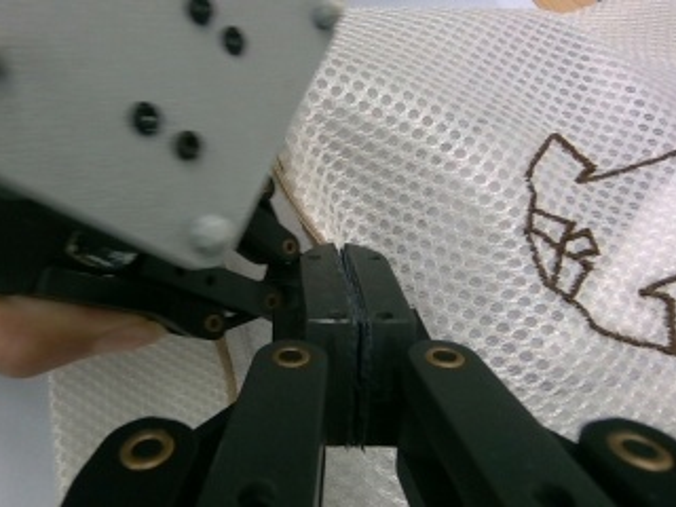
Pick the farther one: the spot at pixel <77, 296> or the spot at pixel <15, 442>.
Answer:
spot at pixel <15, 442>
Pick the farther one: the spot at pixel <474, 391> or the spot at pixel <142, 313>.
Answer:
spot at pixel <142, 313>
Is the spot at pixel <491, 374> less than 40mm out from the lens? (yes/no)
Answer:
no
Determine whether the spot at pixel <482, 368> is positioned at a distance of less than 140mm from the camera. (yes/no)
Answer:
yes
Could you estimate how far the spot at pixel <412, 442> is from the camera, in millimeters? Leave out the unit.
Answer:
91
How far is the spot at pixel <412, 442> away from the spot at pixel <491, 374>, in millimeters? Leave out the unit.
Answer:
21
